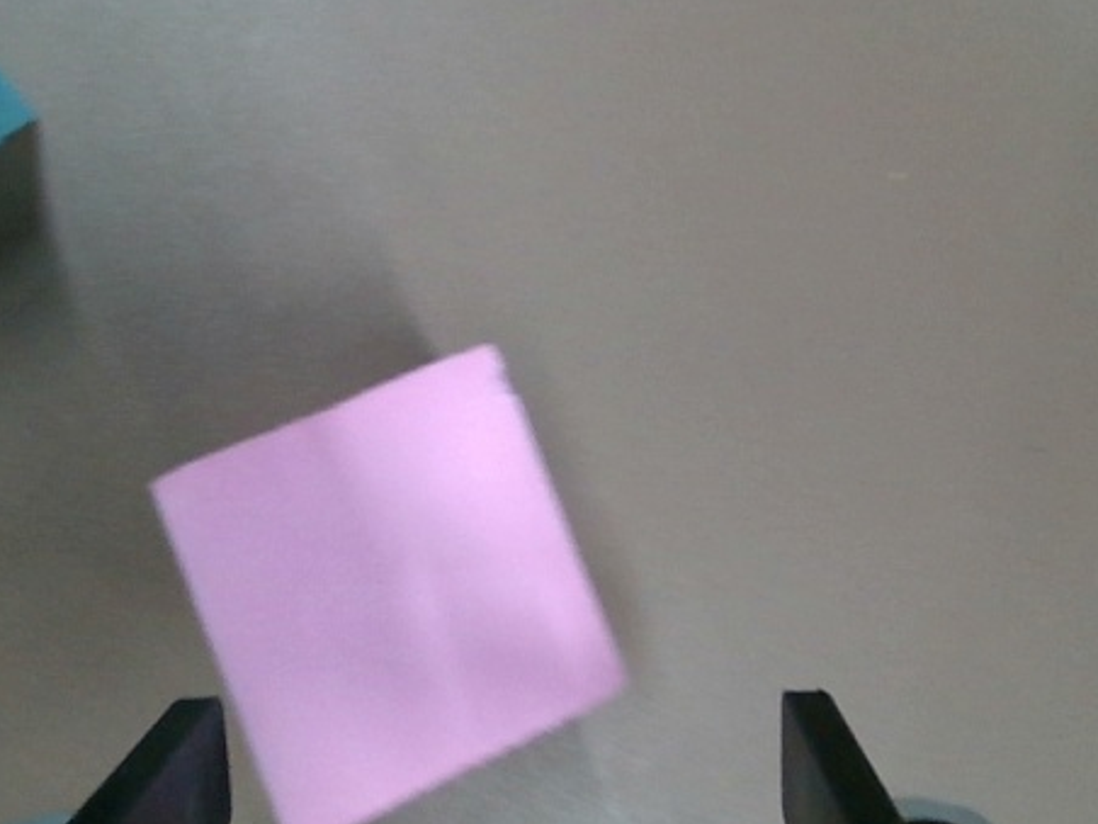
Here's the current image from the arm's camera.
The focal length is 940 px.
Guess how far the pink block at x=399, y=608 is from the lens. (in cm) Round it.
Roughly 15 cm.
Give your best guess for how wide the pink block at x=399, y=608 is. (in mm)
Roughly 59 mm.
